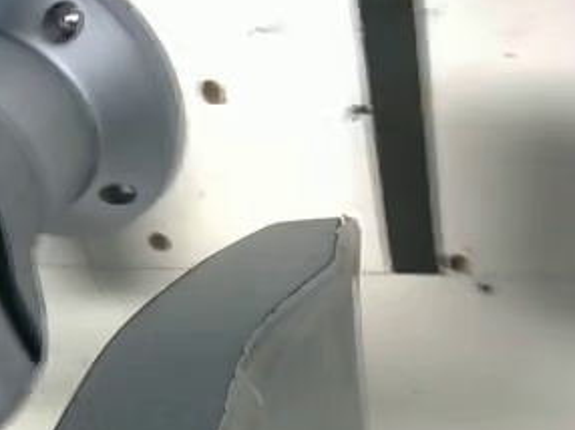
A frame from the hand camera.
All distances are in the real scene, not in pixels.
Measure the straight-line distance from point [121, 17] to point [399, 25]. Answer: 3.4 inches
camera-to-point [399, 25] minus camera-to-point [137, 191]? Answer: -1.8 inches
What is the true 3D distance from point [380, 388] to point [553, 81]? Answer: 5.8 inches
